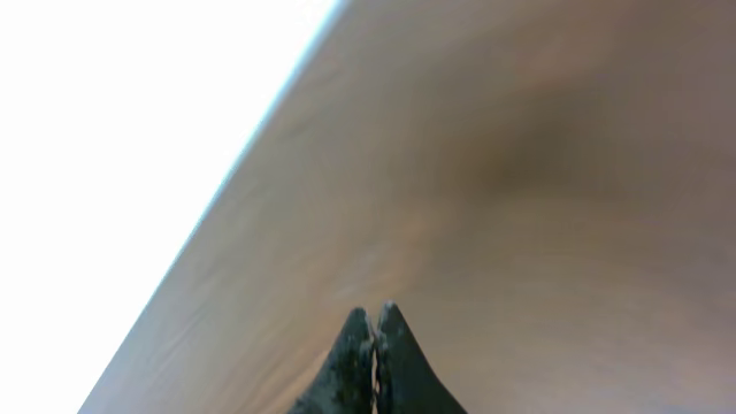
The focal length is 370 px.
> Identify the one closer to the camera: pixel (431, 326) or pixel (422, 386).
Pixel (422, 386), I think.
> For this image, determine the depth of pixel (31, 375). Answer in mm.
About 551 mm.
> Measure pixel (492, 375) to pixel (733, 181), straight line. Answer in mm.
183 mm or so.
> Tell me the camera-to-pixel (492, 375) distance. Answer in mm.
Roughly 260 mm from the viewpoint.
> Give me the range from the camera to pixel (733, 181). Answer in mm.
Estimated at 205 mm.
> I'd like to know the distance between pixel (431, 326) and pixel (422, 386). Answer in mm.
That's roughly 247 mm.
